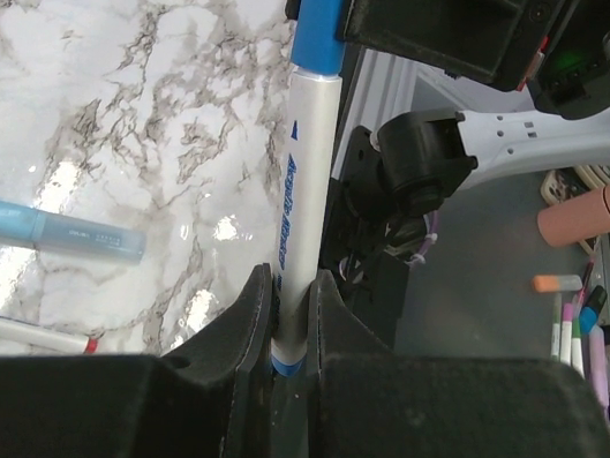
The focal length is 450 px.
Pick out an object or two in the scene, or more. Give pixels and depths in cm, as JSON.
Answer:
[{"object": "white pen", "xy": [303, 203], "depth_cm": 11.2}]

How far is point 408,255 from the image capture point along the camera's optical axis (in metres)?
0.532

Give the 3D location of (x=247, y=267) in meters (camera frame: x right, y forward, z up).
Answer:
(-0.053, 0.422, -0.035)

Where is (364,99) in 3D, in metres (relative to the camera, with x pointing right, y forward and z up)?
(0.079, 0.588, 0.169)

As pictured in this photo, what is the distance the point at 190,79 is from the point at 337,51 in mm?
391

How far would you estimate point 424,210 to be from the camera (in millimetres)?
414

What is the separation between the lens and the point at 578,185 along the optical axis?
0.794m

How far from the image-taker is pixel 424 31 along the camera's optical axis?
12.3 centimetres

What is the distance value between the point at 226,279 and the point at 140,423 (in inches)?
14.96

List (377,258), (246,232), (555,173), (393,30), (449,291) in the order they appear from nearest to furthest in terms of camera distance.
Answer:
1. (393,30)
2. (246,232)
3. (377,258)
4. (449,291)
5. (555,173)

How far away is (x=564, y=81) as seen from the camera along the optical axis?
0.803 feet

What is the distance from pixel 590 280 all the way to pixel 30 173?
2.566 ft

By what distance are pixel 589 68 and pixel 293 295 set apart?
8.81 inches

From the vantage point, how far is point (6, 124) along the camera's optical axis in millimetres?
353

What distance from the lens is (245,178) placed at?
0.452 m

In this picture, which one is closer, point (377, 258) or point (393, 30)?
point (393, 30)

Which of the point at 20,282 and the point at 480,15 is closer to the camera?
the point at 480,15

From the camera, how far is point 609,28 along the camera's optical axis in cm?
22.6
